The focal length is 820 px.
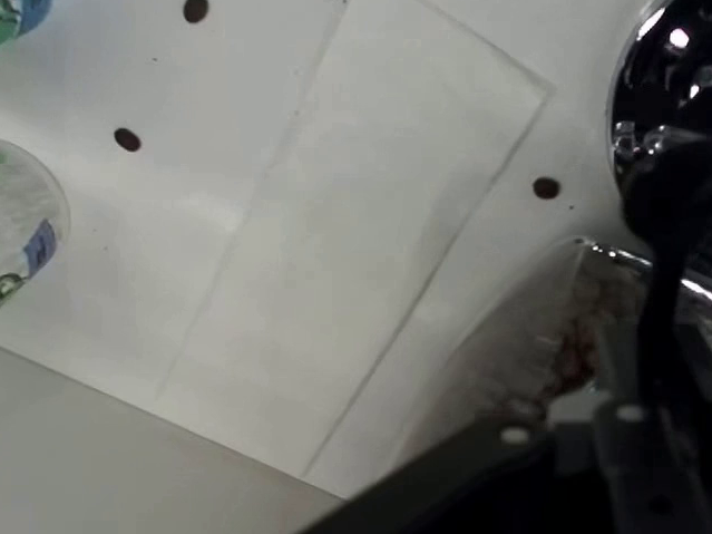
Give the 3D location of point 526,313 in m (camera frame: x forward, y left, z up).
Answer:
(0.256, -0.054, -0.015)

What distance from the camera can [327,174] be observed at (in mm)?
346

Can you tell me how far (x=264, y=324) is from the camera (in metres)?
0.388

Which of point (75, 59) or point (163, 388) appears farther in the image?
point (163, 388)

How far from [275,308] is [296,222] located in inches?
1.77

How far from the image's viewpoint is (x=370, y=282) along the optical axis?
0.363 metres

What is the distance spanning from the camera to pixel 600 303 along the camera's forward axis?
24.1 centimetres

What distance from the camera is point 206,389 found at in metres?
0.414

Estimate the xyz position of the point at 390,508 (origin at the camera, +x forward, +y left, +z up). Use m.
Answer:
(0.103, -0.004, -0.031)

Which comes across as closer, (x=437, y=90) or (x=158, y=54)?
(x=437, y=90)

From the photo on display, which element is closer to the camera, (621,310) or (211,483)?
(621,310)

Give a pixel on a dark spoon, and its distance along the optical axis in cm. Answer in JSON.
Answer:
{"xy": [681, 196], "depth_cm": 13.0}

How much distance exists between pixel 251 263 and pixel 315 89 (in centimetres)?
8.6

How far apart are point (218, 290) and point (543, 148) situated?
0.530 feet

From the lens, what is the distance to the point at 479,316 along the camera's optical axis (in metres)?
0.355

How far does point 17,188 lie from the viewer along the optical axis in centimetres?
36.1

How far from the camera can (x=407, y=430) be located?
0.392 m

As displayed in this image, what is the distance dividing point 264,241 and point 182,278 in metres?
0.046
